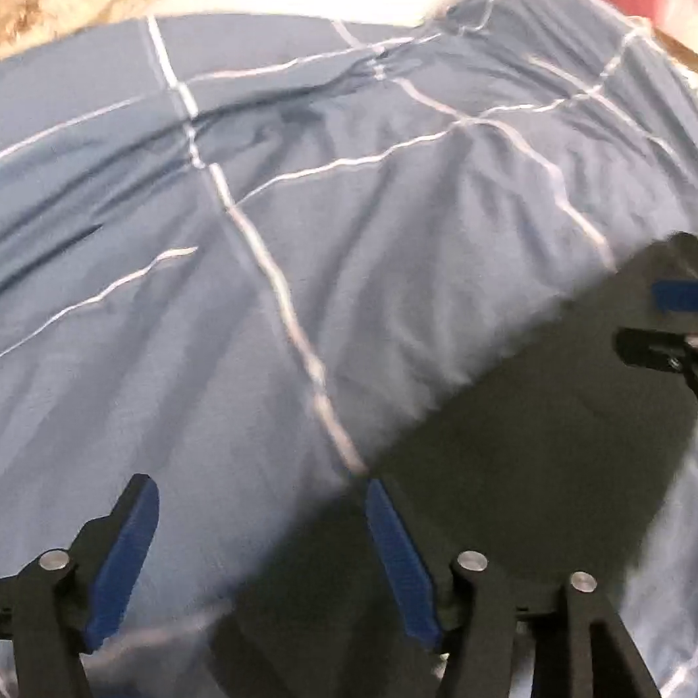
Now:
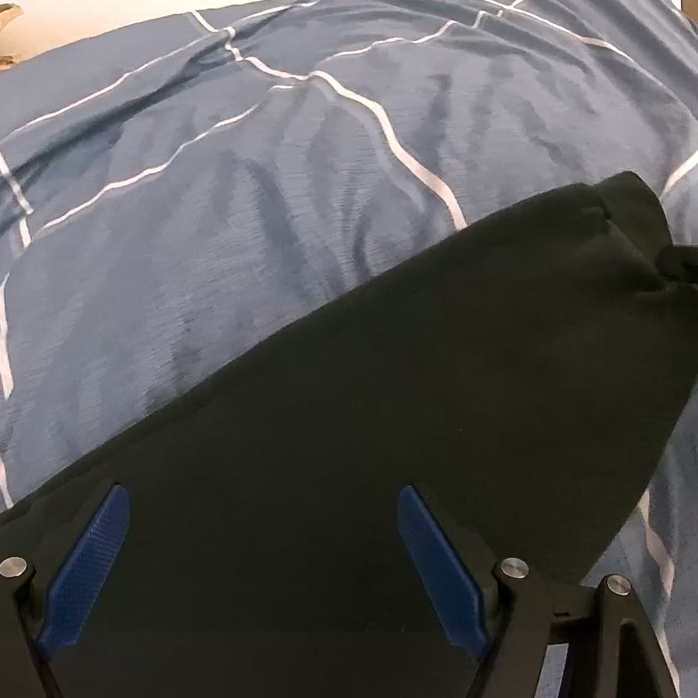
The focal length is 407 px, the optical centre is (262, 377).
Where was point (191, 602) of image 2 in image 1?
[562, 462]
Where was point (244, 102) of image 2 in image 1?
[429, 123]
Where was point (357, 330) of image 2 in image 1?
[597, 311]
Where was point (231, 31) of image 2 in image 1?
[379, 50]
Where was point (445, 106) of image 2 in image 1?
[585, 179]
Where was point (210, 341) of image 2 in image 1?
[514, 304]
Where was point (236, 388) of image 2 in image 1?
[553, 333]
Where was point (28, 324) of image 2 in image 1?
[304, 264]
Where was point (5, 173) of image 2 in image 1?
[191, 114]
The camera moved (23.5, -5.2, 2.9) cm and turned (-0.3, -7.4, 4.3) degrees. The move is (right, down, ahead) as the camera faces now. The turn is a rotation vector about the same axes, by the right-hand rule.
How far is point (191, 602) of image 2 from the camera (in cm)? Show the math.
Same point in image 1: (562, 462)
Lens distortion: too large to triangulate
Estimated depth ≈ 13.8 cm
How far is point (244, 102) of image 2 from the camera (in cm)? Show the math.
Same point in image 1: (429, 123)
Lens distortion: too large to triangulate
Estimated depth ≈ 32.2 cm
